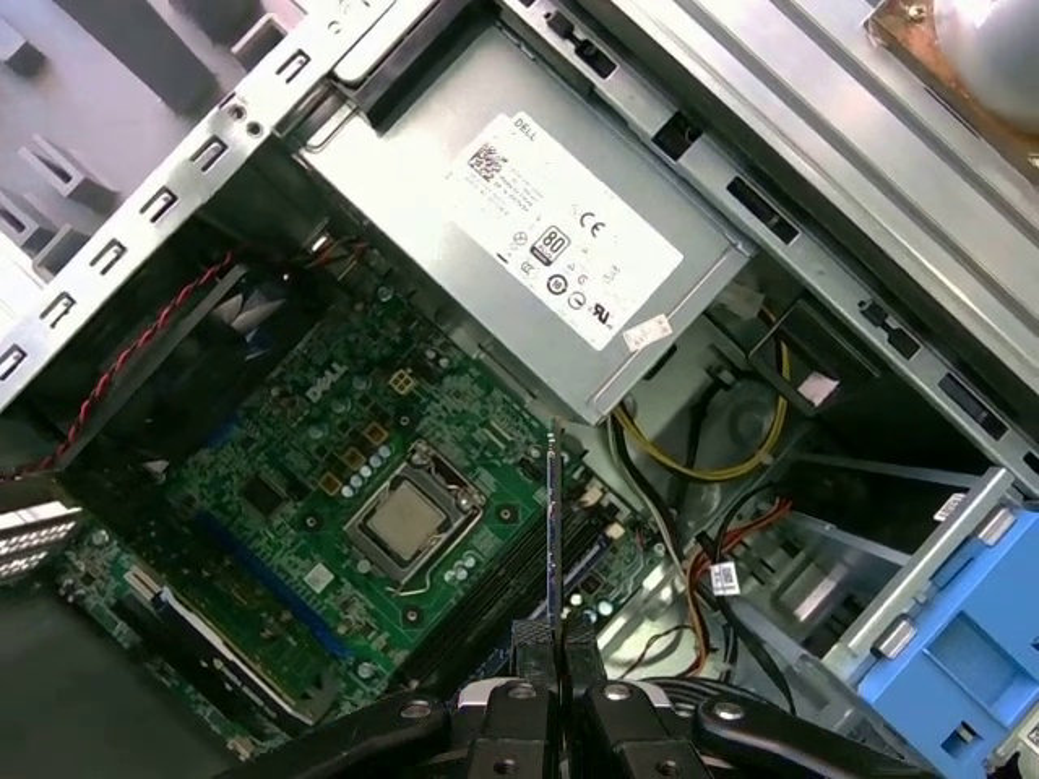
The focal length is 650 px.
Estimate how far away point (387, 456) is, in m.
0.348
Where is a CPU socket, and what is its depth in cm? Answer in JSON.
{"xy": [419, 512], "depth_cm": 34.5}
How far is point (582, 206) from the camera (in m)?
0.212
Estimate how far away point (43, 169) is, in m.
0.341
